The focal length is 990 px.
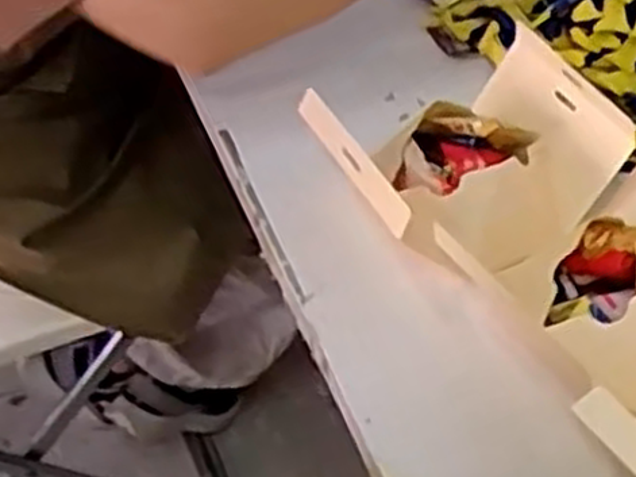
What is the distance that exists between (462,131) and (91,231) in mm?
425

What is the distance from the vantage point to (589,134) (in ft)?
1.957

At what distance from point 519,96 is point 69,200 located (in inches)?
17.30

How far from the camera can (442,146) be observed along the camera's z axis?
63.0 cm

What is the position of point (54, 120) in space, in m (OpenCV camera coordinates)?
(-0.219, -0.098, 0.905)

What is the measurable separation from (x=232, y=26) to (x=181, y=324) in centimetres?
39.8

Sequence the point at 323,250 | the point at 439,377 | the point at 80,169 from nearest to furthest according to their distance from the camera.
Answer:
the point at 439,377
the point at 323,250
the point at 80,169

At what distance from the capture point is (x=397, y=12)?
0.744 meters

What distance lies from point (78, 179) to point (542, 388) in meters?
0.532

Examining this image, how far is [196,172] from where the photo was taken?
90.9 cm

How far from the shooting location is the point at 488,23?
0.751 meters

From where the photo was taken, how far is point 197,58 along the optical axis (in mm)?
692

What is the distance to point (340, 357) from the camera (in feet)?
1.822

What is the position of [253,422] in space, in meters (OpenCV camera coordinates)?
(-0.087, 0.253, 1.374)

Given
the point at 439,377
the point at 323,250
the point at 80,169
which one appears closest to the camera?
the point at 439,377

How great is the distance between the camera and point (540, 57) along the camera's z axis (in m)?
0.645

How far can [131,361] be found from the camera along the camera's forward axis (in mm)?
1204

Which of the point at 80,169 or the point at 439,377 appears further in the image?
the point at 80,169

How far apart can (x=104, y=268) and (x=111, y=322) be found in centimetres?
6.6

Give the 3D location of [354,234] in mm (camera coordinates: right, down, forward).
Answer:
(23, -2, 611)

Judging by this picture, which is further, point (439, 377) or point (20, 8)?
point (20, 8)

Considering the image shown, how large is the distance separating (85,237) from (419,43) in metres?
0.365

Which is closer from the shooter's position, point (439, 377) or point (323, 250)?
point (439, 377)
